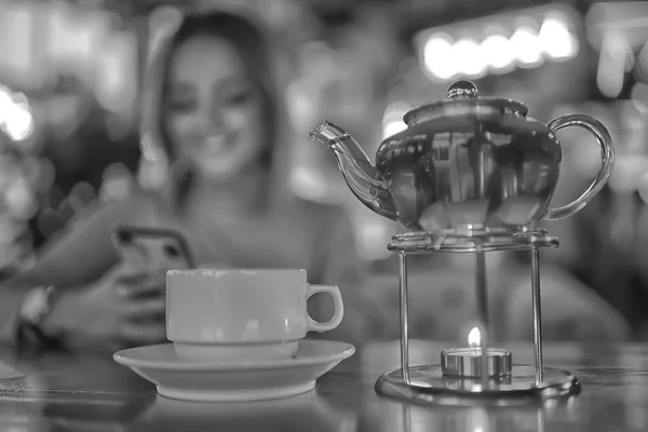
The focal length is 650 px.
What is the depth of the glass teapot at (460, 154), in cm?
41.4
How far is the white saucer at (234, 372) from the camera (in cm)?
38.2
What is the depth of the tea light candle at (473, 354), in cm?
43.2
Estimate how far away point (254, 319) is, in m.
0.40
